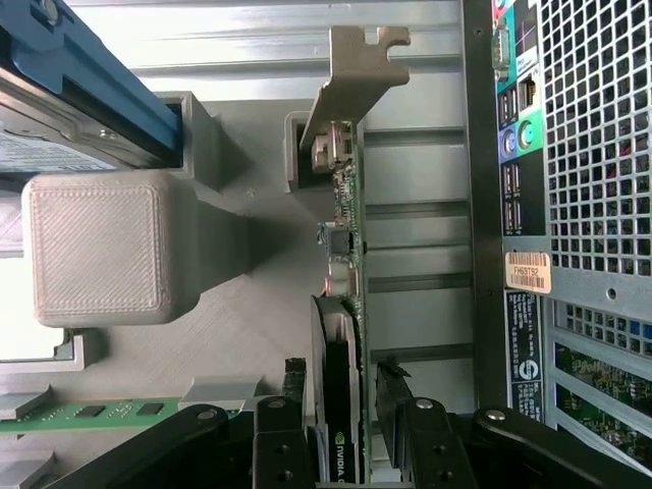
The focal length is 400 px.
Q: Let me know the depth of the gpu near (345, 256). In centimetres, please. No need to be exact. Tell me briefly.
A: Roughly 14cm.
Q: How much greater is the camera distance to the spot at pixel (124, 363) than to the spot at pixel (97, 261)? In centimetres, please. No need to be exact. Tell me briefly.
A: 14cm.
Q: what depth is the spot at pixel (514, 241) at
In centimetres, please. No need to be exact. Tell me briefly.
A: It's about 19cm away.
